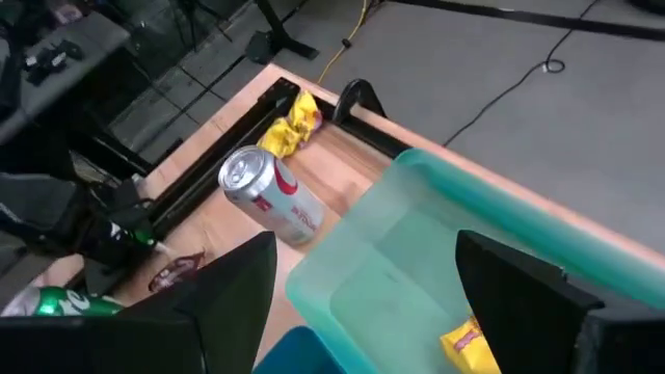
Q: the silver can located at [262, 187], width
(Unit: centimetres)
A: Around 6.1 centimeters, I'd say.
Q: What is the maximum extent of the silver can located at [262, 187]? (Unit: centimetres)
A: Looks like 12.6 centimeters.
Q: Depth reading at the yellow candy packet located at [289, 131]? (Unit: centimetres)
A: That's 50.7 centimeters.
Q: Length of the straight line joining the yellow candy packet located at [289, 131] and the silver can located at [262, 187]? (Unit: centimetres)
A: Looks like 20.3 centimeters.
